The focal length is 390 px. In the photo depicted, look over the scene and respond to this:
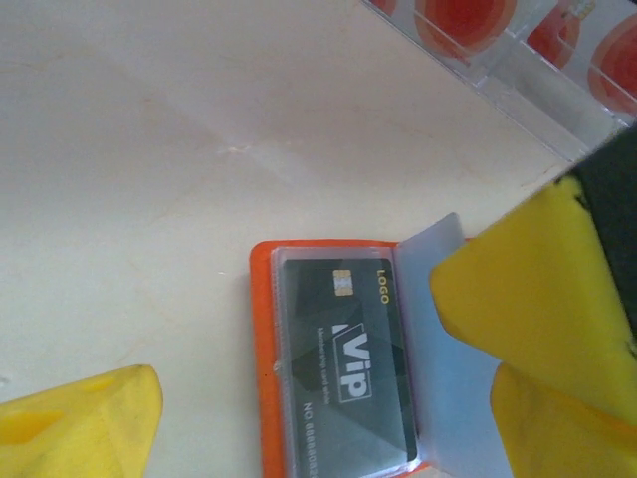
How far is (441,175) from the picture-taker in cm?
21.9

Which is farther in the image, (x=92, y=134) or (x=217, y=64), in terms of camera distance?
(x=217, y=64)

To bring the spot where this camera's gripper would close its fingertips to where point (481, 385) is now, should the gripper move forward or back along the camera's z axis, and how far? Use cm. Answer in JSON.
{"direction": "forward", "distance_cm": 5.0}

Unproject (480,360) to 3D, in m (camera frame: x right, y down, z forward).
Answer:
(0.060, 0.045, 0.144)

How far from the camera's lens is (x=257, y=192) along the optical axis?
0.188 metres

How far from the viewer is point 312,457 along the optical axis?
14.6cm

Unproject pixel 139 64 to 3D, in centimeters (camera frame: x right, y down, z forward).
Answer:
(-8.7, -8.5, 18.9)

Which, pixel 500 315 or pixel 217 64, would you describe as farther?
pixel 217 64

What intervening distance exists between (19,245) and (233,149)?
0.098 meters

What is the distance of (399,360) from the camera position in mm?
169

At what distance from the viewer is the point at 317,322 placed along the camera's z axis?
15.8 cm

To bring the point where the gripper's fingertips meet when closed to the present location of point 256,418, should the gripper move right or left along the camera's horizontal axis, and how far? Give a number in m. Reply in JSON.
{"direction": "left", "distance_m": 0.028}

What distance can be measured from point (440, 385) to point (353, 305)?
4.8cm

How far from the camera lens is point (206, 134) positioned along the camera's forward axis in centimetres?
18.9

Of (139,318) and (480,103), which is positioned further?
(480,103)

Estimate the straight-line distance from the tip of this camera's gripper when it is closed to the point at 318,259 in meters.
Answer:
0.077

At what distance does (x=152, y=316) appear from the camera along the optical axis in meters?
0.162

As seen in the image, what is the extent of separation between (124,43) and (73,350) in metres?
0.144

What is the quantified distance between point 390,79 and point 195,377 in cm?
18.8

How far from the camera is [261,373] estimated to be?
156 millimetres

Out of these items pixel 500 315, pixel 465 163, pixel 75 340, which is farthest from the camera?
pixel 465 163

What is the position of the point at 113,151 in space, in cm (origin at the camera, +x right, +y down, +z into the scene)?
(-9.2, -3.9, 17.5)

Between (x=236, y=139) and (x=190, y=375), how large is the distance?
11.0cm

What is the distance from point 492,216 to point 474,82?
8.8 centimetres

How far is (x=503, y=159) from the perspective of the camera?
234 mm

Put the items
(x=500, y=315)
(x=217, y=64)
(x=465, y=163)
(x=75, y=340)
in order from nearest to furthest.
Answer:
(x=500, y=315) → (x=75, y=340) → (x=217, y=64) → (x=465, y=163)

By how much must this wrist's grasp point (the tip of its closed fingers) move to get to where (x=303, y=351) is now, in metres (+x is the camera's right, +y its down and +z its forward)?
(-0.008, 0.009, 0.060)
